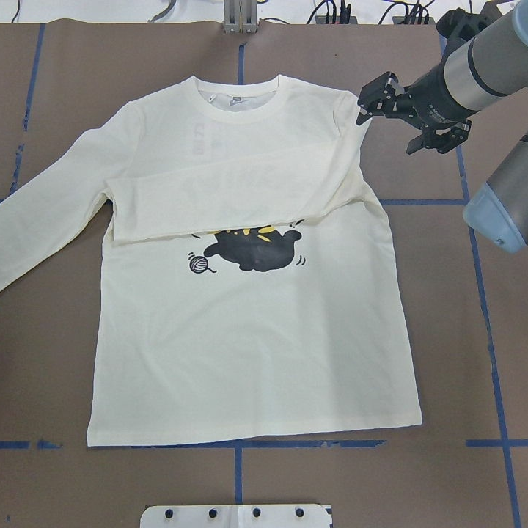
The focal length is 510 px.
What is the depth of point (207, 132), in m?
0.94
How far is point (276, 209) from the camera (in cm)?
89.0
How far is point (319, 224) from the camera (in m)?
0.88
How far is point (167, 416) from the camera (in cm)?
76.9
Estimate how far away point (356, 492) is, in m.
0.74
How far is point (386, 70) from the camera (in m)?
1.01
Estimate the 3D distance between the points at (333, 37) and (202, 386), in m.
0.73
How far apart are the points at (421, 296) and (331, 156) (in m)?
0.29
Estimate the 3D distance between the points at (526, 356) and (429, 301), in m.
0.17
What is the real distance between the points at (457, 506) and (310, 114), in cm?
69.5
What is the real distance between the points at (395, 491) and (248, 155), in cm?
59.9
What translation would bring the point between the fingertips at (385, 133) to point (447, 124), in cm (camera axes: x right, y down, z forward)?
4.4, 2.2, -12.9
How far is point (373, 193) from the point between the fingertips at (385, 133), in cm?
14.4
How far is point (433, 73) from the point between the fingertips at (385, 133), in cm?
15.9
